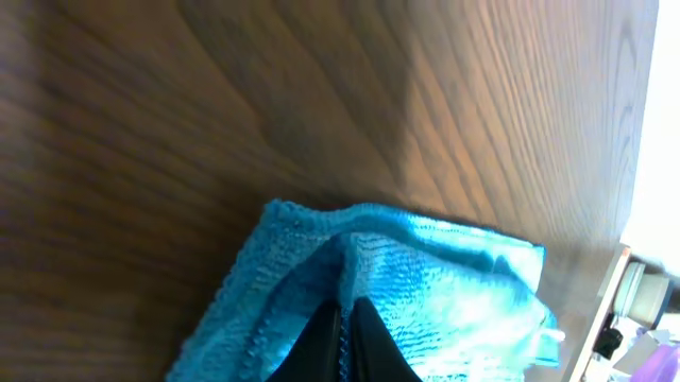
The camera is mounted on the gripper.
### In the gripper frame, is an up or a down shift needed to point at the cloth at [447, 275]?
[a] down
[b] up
[a]

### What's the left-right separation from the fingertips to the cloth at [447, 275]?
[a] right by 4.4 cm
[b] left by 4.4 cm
[a]

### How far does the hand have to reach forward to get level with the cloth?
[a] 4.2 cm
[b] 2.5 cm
[a]

